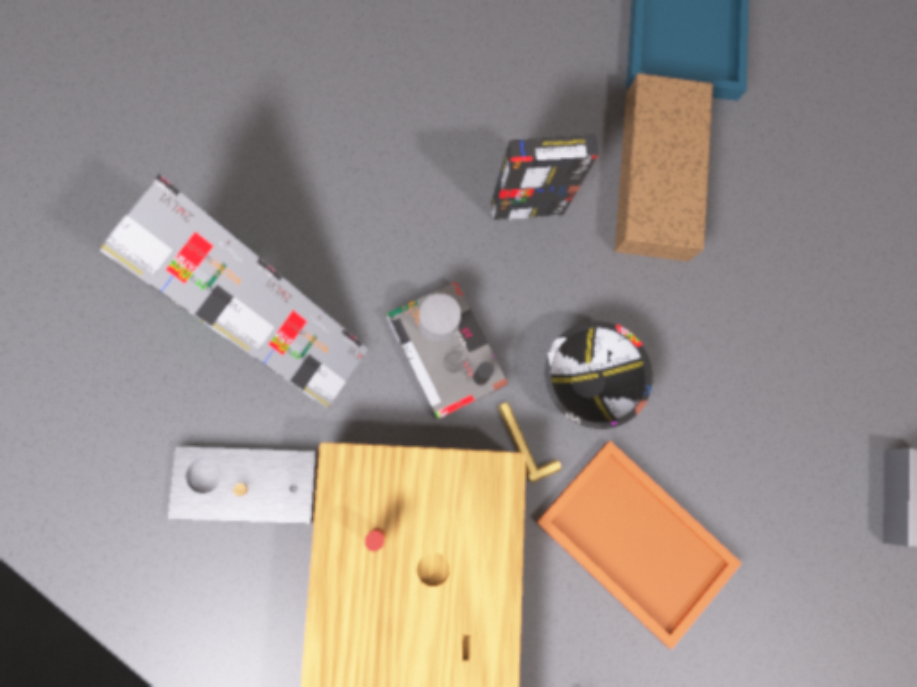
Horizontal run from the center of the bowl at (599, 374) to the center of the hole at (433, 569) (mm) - 187mm
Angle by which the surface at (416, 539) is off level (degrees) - 0 degrees
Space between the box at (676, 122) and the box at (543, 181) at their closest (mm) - 45mm
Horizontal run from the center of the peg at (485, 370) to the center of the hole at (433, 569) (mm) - 144mm
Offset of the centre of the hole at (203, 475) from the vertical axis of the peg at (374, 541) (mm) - 137mm
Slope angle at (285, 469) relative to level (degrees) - 0 degrees
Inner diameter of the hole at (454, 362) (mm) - 16mm
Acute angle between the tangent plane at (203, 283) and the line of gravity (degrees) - 42 degrees
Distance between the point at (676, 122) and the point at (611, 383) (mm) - 221mm
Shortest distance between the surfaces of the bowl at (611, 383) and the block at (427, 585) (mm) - 43mm
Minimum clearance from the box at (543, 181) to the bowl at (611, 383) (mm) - 100mm
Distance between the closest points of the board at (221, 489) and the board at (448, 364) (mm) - 94mm
